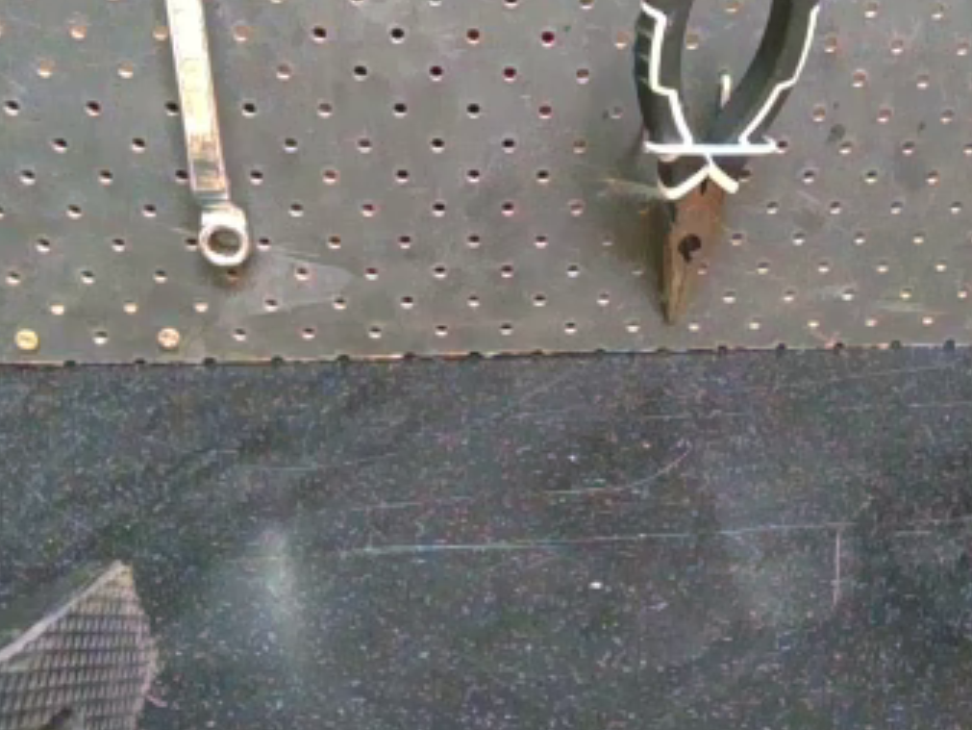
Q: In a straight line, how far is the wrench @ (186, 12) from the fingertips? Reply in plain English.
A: Around 10.6 inches, I'd say.
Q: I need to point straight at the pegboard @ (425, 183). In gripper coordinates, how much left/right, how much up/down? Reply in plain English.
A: It's 2.8 inches to the left and 2.0 inches down.
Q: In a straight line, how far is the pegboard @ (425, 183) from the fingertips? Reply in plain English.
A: Around 10.4 inches, I'd say.
